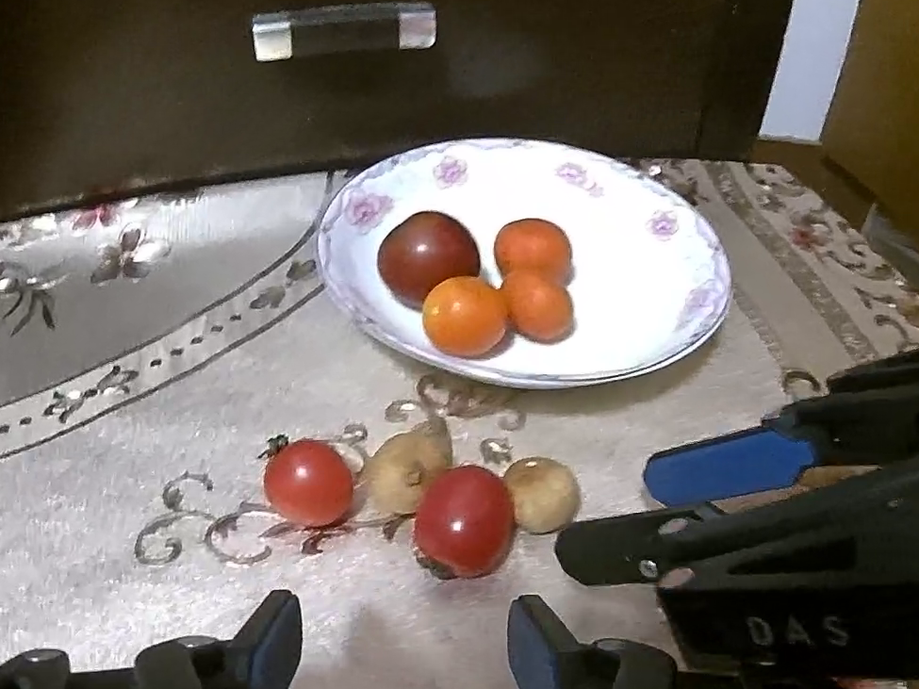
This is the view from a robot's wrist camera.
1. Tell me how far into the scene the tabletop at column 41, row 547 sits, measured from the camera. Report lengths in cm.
about 22.7 cm
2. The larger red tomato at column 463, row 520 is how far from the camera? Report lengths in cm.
about 21.1 cm
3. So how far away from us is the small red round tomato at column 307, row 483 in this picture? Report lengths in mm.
about 225 mm
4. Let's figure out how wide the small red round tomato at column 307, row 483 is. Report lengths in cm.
about 2.8 cm
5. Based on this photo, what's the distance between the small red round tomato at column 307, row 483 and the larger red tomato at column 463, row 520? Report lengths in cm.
about 5.2 cm
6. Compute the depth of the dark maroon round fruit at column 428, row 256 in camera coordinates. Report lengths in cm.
about 27.6 cm
